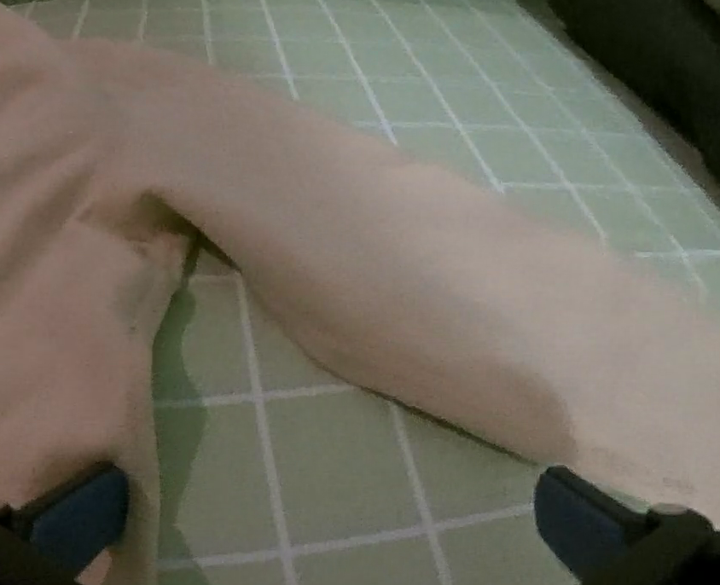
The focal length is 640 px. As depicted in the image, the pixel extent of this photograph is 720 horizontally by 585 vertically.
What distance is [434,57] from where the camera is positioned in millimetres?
342

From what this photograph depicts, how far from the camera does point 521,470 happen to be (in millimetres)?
170

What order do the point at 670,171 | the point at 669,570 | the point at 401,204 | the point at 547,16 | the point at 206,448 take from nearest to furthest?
1. the point at 669,570
2. the point at 206,448
3. the point at 401,204
4. the point at 670,171
5. the point at 547,16

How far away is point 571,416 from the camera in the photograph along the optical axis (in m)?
0.184

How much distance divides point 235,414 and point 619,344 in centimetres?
13.2

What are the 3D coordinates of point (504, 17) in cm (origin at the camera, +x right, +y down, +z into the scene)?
(10.3, -19.5, 41.3)

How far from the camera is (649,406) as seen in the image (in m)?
0.192

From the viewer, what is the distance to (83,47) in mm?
290

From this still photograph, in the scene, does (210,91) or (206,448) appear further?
(210,91)

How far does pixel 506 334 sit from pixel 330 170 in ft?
0.317

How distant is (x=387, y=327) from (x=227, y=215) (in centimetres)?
6.6

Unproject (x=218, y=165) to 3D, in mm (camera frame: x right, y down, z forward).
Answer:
(-54, -49, 236)

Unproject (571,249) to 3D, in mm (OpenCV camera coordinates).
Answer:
(83, -17, 240)

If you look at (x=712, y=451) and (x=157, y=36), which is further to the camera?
(x=157, y=36)

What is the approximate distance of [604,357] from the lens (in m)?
0.204

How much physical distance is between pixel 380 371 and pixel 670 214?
17.7 cm

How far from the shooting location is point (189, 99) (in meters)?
0.270

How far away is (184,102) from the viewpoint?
26.7cm

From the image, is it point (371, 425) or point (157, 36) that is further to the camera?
point (157, 36)

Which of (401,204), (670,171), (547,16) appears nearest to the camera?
(401,204)

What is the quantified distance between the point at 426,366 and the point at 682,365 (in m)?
0.098

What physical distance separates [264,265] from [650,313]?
0.143 metres

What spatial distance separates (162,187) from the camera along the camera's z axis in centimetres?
21.3
